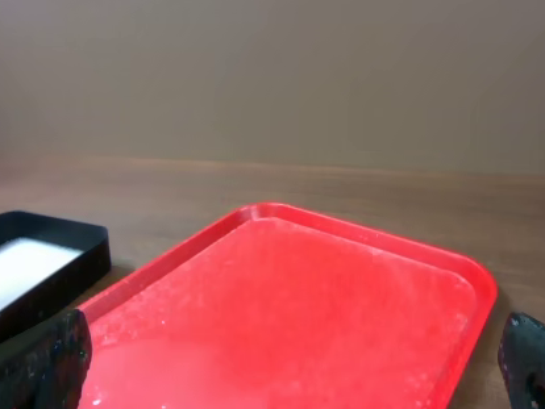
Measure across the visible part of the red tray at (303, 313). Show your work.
True size ~ 35.0 cm
Edge pixels: (80, 308), (490, 308)
Size in the image = 490 - 80 = 410 px
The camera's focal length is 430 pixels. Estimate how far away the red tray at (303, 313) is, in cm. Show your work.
Depth = focal length * true size / size in the image = 430 * 35.0 / 410 = 36.7 cm
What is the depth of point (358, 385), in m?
0.29
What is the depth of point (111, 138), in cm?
77.3
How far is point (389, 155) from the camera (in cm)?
62.4
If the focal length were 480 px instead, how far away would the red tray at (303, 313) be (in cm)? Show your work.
Depth = focal length * true size / size in the image = 480 * 35.0 / 410 = 41.0 cm
